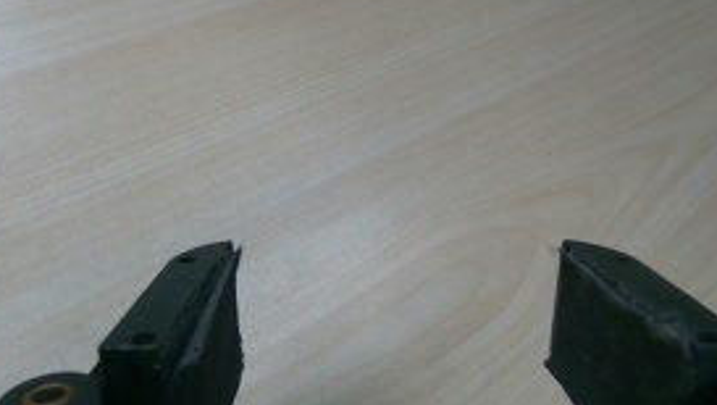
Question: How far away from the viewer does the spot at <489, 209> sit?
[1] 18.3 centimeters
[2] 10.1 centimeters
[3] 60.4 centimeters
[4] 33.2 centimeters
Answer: 1

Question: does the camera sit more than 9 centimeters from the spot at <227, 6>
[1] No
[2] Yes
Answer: 2

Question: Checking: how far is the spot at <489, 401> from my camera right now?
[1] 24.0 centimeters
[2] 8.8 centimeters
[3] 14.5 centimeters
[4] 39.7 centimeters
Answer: 3

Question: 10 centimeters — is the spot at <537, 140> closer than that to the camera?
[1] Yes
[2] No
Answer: 2

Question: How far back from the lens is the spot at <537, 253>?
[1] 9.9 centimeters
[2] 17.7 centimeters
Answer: 2

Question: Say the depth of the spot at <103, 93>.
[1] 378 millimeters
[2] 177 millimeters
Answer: 2

